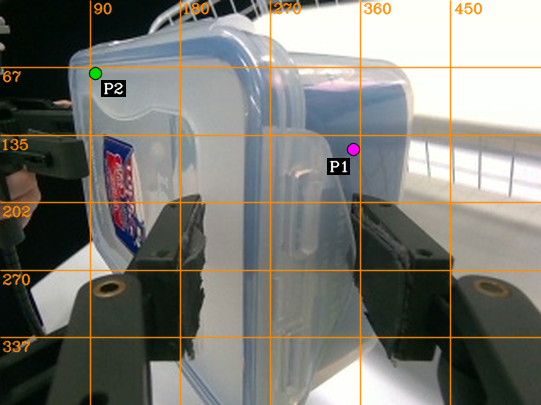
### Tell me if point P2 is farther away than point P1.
yes

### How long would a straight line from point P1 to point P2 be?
159 millimetres

